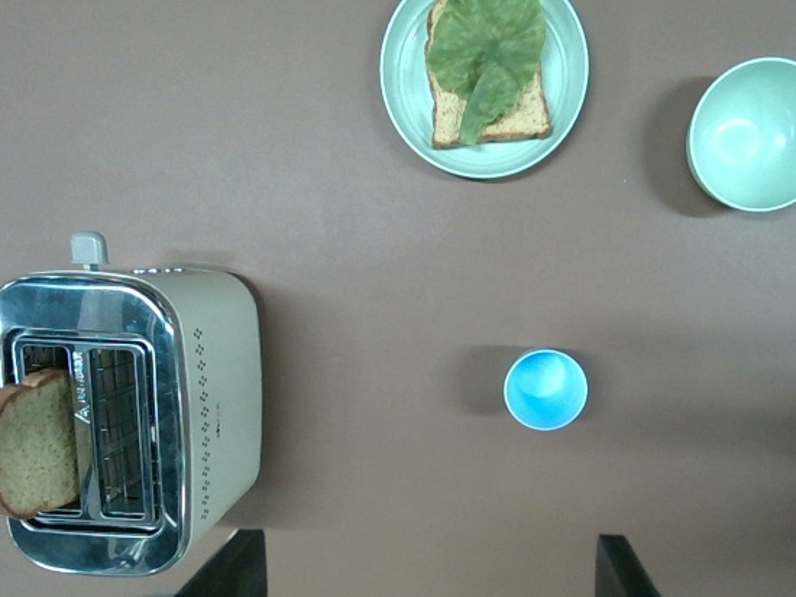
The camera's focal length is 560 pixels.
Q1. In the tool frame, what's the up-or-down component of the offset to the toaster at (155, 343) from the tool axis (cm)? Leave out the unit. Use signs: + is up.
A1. +4.7

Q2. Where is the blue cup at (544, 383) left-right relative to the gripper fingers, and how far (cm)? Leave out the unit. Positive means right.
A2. +9.1

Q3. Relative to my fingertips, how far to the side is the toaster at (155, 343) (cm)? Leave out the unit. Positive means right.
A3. -22.9

